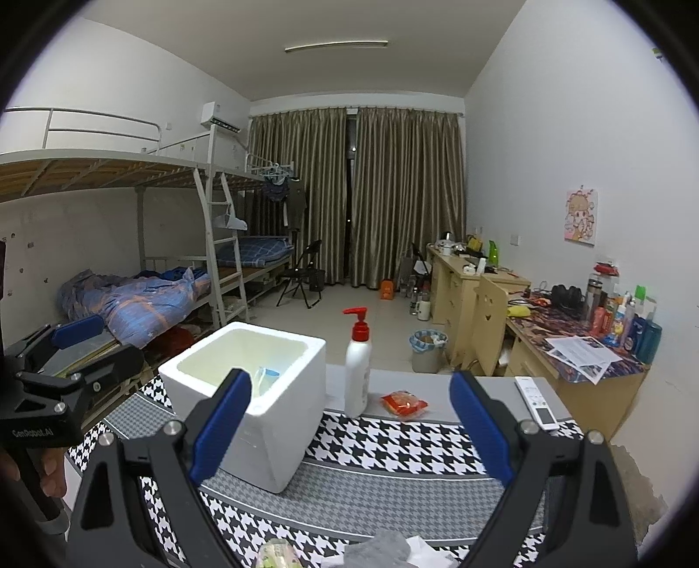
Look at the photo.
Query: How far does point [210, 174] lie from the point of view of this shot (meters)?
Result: 1.74
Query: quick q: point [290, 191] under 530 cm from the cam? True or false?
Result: True
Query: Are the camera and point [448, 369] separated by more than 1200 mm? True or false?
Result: True
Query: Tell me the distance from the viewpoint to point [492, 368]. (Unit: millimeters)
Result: 1047
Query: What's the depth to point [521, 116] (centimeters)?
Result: 150
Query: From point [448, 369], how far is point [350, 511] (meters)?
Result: 1.83
